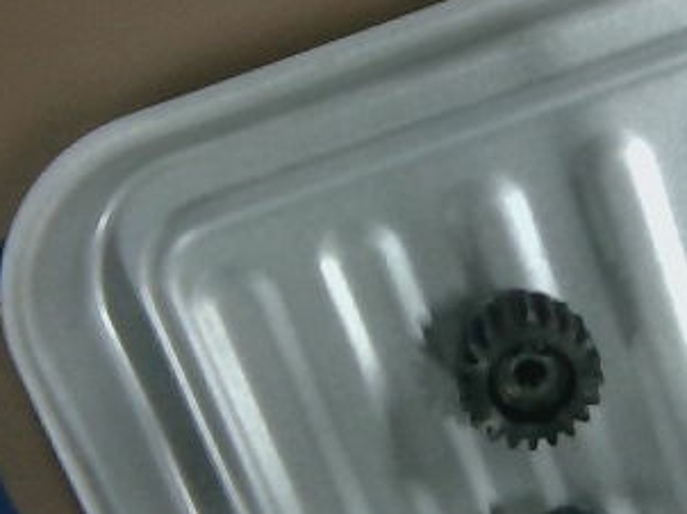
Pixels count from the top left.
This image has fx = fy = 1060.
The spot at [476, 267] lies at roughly 16.0cm from the camera.
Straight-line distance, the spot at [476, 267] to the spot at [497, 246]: 0.4cm.
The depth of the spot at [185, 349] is 16.6cm.
